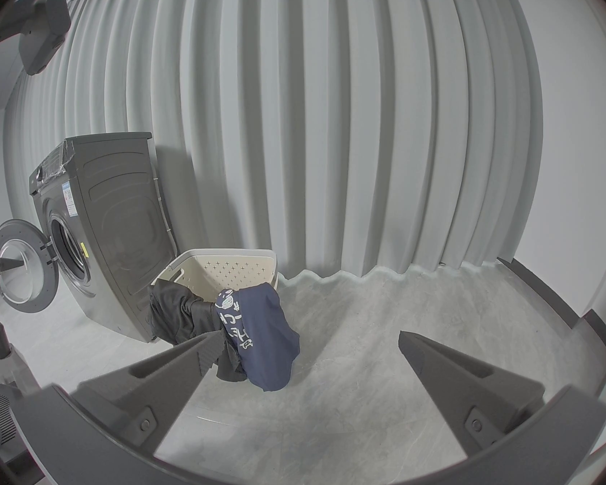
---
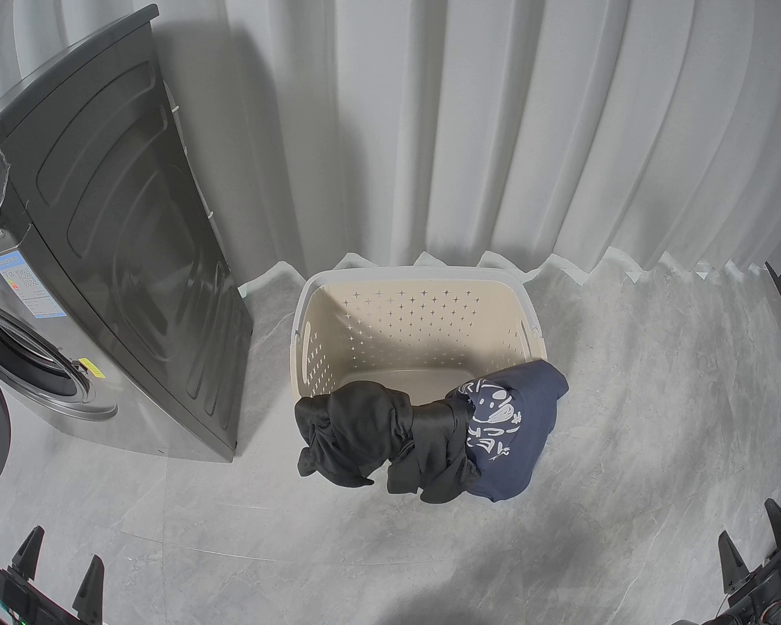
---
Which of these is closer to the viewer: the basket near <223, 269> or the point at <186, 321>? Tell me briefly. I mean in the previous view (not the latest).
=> Going with the point at <186, 321>.
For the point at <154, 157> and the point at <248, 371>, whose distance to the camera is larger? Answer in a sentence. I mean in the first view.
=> It's the point at <154, 157>.
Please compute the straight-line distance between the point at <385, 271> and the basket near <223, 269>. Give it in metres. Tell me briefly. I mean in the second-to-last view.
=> approx 0.893 metres
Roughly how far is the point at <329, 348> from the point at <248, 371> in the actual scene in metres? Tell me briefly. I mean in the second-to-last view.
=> Somewhere around 0.326 metres.
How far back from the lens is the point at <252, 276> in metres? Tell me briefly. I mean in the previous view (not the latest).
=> Maybe 0.699 metres.
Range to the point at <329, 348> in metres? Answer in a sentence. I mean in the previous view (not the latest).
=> I'd estimate 0.667 metres.
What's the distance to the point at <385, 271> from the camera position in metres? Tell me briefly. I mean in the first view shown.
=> Somewhere near 1.074 metres.
